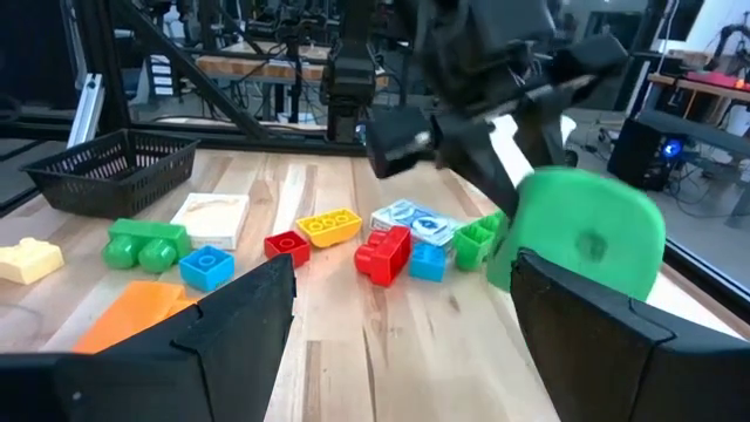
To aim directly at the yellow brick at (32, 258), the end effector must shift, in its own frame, down.
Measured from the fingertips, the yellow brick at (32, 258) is 355 millimeters away.
